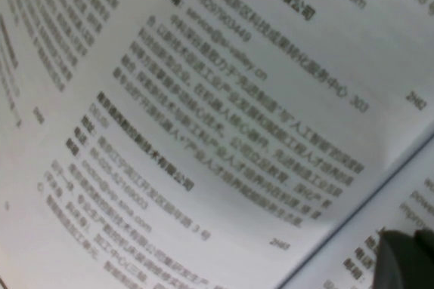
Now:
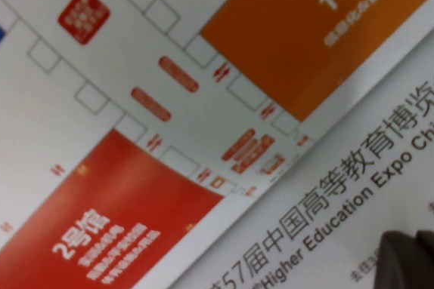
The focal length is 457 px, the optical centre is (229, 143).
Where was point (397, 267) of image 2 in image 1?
on the gripper
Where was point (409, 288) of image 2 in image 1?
on the gripper
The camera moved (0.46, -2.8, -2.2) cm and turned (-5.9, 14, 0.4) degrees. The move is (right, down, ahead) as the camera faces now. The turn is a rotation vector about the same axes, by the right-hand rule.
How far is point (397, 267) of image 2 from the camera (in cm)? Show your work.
Same point in image 1: it moves with the camera, so can't triangulate
Estimated depth ≈ 9.9 cm
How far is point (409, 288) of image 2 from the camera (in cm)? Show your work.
Same point in image 1: it moves with the camera, so can't triangulate
Estimated depth ≈ 8.9 cm
